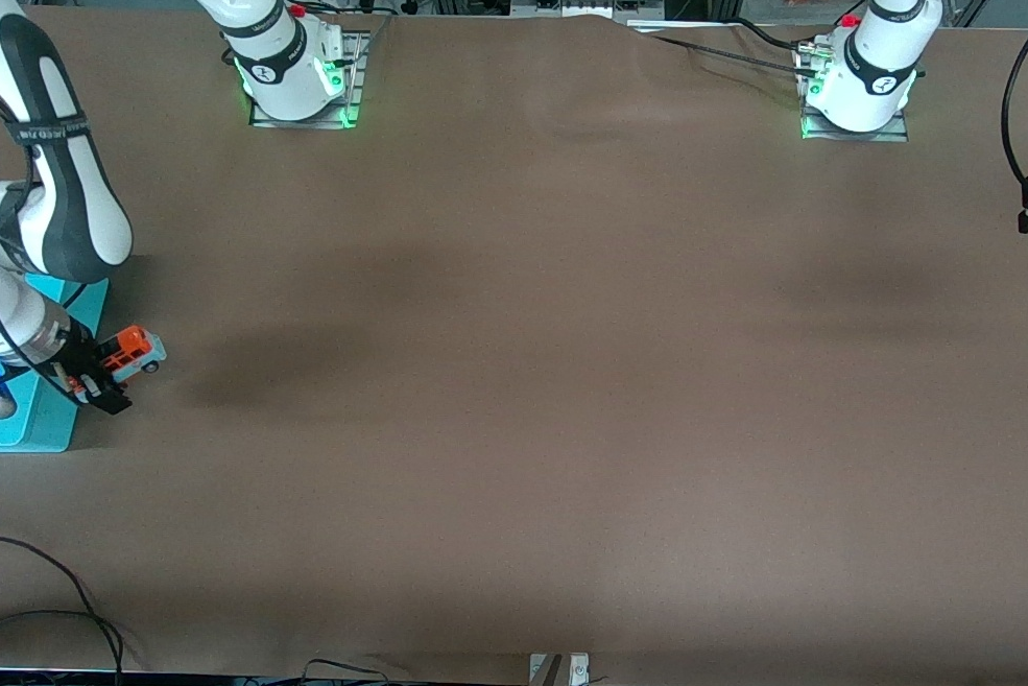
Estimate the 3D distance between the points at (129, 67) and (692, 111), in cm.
106.9
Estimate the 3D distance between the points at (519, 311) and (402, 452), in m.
0.296
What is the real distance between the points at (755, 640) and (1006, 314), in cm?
68.4
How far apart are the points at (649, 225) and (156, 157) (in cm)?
90.3
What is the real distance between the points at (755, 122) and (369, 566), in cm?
100.6
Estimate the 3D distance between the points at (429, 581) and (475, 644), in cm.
11.2
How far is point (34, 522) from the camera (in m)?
1.030
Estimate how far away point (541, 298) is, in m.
1.143
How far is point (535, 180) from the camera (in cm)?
121.2
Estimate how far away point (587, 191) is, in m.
1.208
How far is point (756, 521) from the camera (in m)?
1.026
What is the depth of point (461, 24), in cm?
131.9
